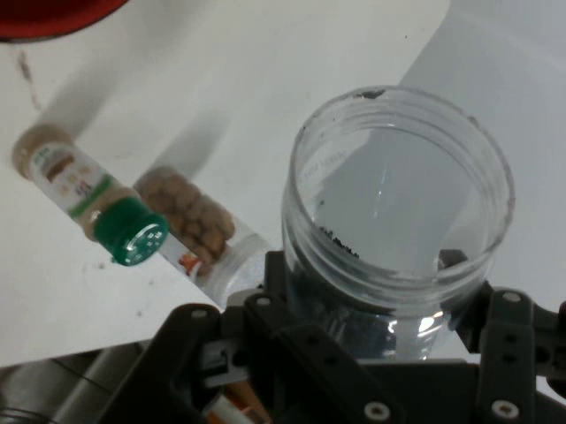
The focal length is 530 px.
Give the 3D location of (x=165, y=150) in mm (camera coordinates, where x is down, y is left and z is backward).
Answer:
(-51, 98, -446)

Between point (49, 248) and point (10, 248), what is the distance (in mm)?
34

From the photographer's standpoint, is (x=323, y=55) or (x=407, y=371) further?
(x=323, y=55)

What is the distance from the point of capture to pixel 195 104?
44.0 cm

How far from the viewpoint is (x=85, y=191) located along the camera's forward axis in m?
0.305

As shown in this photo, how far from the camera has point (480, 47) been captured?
102.6 cm

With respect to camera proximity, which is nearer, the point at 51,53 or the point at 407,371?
the point at 407,371

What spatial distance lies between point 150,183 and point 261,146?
0.164m

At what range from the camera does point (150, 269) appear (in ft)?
1.797

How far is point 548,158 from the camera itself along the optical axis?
0.975m

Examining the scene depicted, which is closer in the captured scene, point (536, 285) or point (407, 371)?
point (407, 371)

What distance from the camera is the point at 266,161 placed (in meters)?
0.604

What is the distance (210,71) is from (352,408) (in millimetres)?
375

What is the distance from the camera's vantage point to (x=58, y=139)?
0.331m

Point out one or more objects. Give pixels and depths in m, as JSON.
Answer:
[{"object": "small bottle", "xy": [87, 205], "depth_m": 0.303}, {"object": "larger jar", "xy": [191, 222], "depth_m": 0.423}]

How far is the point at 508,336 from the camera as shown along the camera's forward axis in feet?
0.395

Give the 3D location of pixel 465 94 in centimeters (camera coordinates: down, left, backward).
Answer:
(-22.6, -35.3, -104.5)

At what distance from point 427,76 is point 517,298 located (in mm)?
998
